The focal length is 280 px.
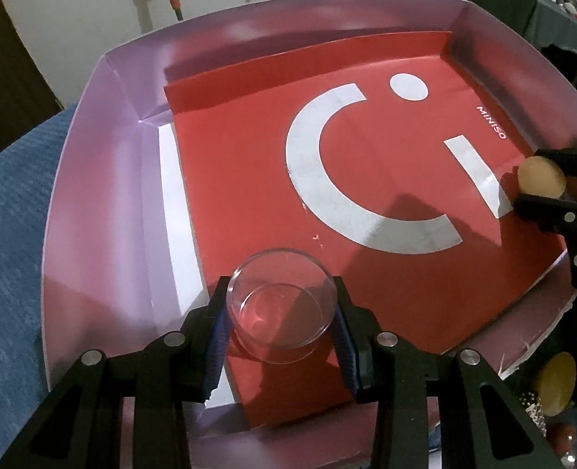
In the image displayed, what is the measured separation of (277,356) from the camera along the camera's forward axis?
0.110 m

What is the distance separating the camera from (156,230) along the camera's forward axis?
0.490ft

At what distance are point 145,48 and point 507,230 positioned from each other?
25.8 cm

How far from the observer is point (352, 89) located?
18.7cm

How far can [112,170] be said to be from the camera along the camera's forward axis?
0.441ft

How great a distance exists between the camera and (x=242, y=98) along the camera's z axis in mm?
186

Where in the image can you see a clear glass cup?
(281, 305)

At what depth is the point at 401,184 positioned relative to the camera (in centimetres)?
15.5

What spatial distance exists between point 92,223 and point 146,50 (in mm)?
121

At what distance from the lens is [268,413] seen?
10.7 centimetres

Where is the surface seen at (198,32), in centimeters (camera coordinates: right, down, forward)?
(-5.8, -13.0, 14.3)

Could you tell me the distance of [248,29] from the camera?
0.501ft

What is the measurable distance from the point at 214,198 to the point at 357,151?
0.295ft

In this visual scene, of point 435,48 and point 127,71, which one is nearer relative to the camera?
point 127,71

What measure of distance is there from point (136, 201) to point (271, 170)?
84 millimetres

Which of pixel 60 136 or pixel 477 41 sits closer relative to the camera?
pixel 477 41

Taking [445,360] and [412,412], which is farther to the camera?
[445,360]

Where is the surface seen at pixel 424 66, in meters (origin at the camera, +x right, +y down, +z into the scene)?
(0.121, -0.142, 0.194)

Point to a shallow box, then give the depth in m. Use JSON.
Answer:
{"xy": [97, 176], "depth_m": 0.116}
